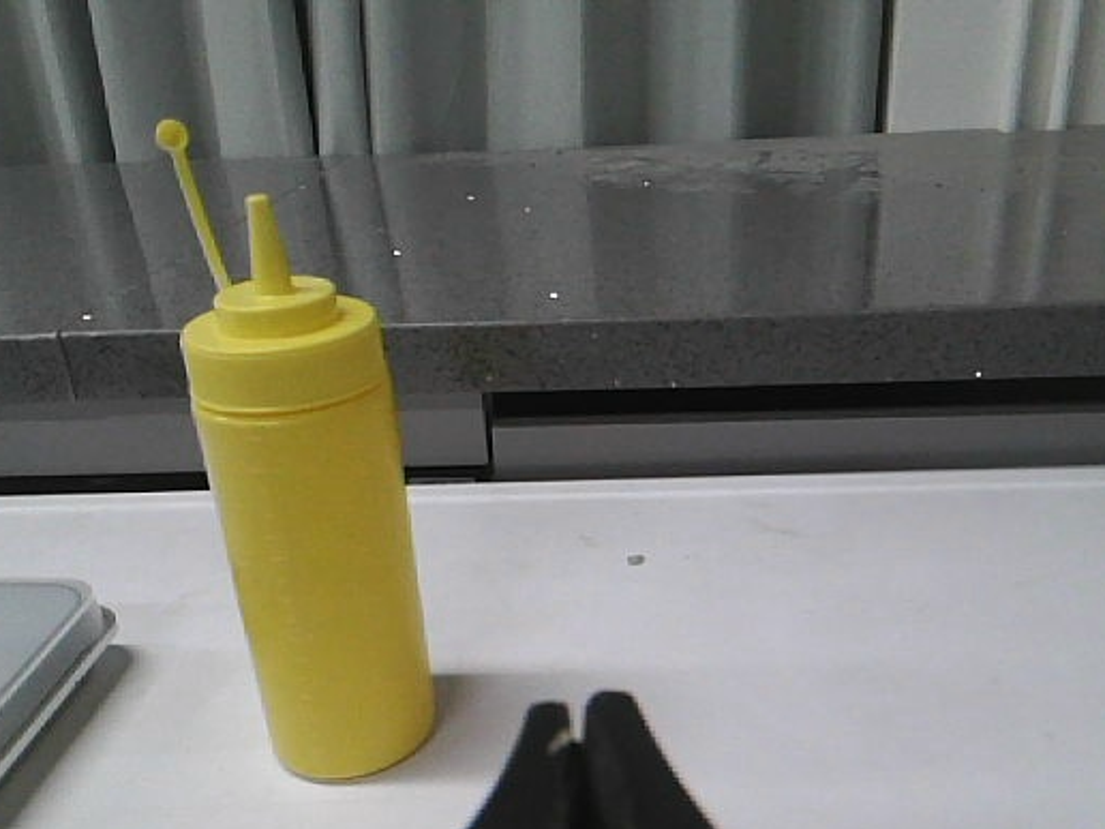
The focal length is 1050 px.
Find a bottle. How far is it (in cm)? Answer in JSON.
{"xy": [294, 408], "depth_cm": 31.8}
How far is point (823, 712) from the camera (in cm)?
40.7
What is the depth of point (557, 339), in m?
0.556
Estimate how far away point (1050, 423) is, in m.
0.583
